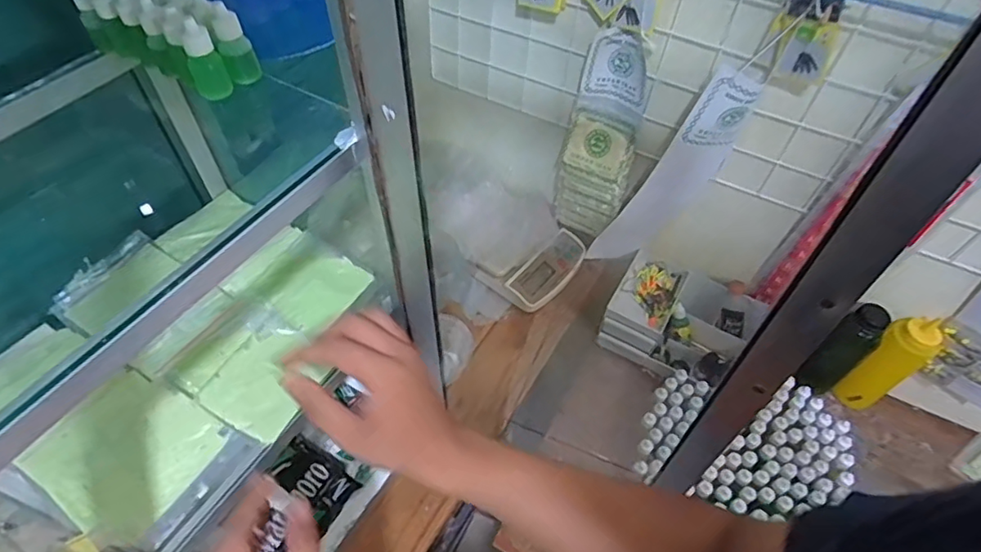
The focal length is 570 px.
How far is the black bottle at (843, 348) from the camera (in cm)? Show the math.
Edge pixels: (806, 386), (884, 308)
Real size ~ 15.8 cm
Size in pixels = sqrt((884 - 806)**2 + (386 - 308)**2) = 110 px
Distance = focal length * real size / size in pixels = 570 * 15.8 / 110 = 81.9 cm
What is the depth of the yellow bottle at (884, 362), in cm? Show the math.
Edge pixels: (848, 407), (939, 318)
Real size ~ 18.6 cm
Size in pixels = sqrt((939 - 848)**2 + (407 - 318)**2) = 127 px
Distance = focal length * real size / size in pixels = 570 * 18.6 / 127 = 83.5 cm
